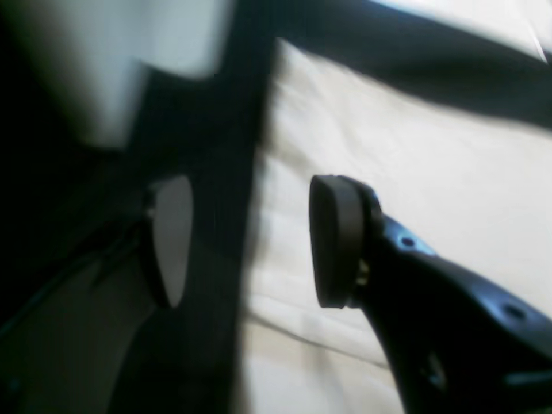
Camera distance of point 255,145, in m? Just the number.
0.291

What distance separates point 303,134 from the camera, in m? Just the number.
0.307

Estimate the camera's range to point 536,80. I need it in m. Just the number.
0.411

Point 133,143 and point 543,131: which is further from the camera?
point 543,131

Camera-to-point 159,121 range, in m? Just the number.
0.280

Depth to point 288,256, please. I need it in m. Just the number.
0.256

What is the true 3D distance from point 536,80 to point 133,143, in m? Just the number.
0.487

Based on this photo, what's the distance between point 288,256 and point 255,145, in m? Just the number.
0.108

